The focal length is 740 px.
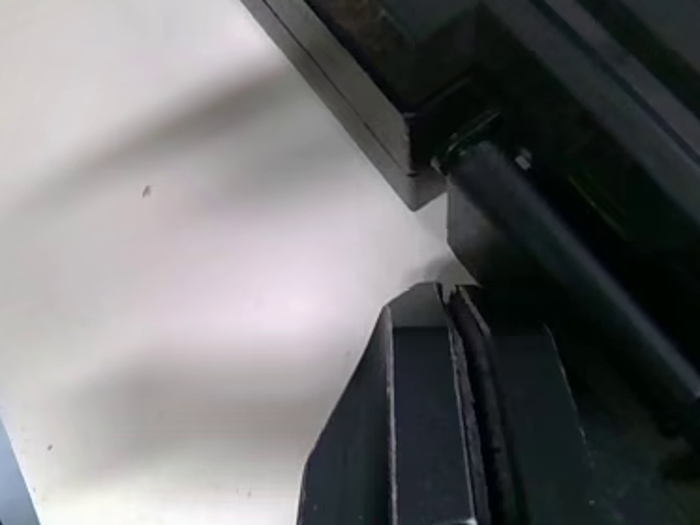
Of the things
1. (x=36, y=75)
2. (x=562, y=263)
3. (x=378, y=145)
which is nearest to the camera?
(x=562, y=263)

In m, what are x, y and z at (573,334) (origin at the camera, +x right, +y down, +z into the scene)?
(0.024, 0.008, 0.079)

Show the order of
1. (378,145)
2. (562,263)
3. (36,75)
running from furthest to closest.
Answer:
(36,75)
(378,145)
(562,263)

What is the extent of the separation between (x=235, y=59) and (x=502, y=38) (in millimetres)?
61

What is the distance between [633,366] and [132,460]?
70 mm

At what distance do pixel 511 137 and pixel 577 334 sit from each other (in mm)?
22

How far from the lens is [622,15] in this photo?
74mm

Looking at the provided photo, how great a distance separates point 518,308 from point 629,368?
0.01m

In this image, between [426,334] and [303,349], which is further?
[303,349]

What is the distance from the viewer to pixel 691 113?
68 millimetres

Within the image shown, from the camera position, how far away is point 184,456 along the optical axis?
10.5cm

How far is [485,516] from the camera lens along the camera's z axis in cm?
6.1

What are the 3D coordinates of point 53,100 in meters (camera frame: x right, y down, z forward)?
(-0.053, -0.029, 0.133)

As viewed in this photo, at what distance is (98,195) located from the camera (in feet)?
0.41

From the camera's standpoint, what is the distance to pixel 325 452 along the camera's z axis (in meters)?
0.07

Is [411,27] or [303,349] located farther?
[303,349]

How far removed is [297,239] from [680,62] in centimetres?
6.1

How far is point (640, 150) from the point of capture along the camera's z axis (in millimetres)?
69

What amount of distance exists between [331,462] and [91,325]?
0.207ft

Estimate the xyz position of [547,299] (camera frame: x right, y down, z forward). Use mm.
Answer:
(21, 4, 81)

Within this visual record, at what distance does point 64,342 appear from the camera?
0.12 metres

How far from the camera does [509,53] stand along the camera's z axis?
0.08 metres

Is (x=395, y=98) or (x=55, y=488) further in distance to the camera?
(x=55, y=488)
